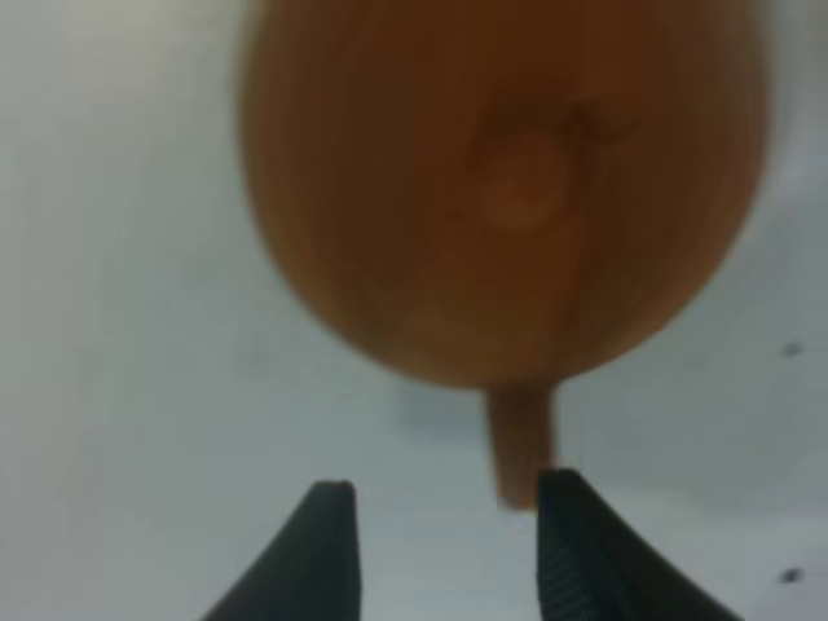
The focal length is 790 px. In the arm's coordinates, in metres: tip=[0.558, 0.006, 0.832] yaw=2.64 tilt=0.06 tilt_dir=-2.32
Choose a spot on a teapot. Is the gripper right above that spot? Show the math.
Teapot: at (505, 194)
Spot straight below the gripper: (412, 328)
Offset right in the picture ~ 0.021 m
Offset up in the picture ~ 0.034 m
Picture right, in the arm's axes = (cos(yaw), sin(yaw)) = (cos(2.64), sin(2.64)) = (-0.877, 0.481)
Picture up, in the arm's axes = (-sin(yaw), cos(yaw)) = (-0.481, -0.877)
Move = offset right * picture right + offset up * picture up = 0.021 * (-0.877, 0.481) + 0.034 * (-0.481, -0.877) = (-0.035, -0.020) m
Goal = tip + move = (0.558, 0.006) + (-0.035, -0.020) = (0.523, -0.014) m
Length of the move = sqrt((-0.035)**2 + (-0.020)**2) = 0.040 m
Lined up (within 0.02 m)? 0.040 >= 0.02, so no
